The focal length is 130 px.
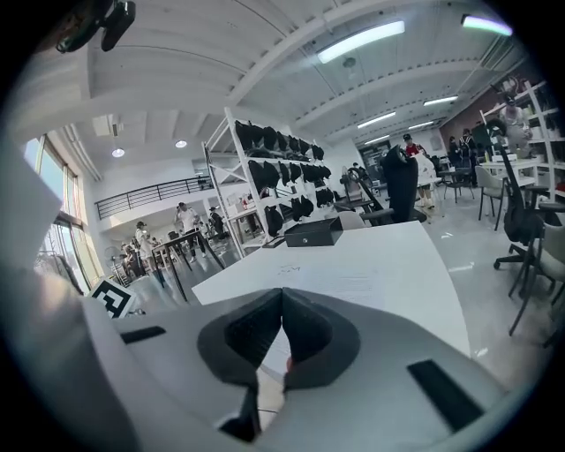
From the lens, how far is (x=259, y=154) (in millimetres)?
1387

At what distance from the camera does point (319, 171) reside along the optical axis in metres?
2.040

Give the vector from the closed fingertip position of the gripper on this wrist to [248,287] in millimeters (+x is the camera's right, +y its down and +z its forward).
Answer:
(-102, 149, 291)

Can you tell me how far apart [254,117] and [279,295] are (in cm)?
294.3

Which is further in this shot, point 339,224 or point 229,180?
point 229,180

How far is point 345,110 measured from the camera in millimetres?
2661

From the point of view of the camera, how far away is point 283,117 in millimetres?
2605

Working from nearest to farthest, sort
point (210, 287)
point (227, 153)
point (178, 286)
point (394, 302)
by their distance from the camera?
point (394, 302) → point (210, 287) → point (178, 286) → point (227, 153)

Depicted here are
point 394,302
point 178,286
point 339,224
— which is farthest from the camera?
point 178,286

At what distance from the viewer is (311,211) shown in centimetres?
157.2

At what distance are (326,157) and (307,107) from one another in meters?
2.085

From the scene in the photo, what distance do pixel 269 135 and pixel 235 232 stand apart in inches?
44.11

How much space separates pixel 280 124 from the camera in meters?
2.542

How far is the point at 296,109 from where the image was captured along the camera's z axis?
243.6 cm

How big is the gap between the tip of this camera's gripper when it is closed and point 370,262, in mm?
313

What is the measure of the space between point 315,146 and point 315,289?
2.443 meters

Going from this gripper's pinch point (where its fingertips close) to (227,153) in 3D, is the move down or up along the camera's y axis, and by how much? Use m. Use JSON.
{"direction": "up", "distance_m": 0.992}

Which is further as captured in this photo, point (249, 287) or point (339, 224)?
point (339, 224)

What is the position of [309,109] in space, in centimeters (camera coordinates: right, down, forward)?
(62.7, -269.7, 250.2)

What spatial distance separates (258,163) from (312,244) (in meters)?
0.872

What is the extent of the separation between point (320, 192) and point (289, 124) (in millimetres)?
2095

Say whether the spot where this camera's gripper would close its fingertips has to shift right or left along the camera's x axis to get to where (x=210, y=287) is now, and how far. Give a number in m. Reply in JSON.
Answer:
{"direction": "left", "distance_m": 0.287}

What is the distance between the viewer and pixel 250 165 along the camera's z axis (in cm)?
103.8

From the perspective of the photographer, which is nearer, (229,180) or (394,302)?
(394,302)

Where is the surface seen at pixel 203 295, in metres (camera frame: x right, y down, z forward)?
(-0.299, 0.268, 0.426)

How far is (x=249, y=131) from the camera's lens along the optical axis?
1.024 metres

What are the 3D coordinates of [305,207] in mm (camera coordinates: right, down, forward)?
(267, -190, 1499)
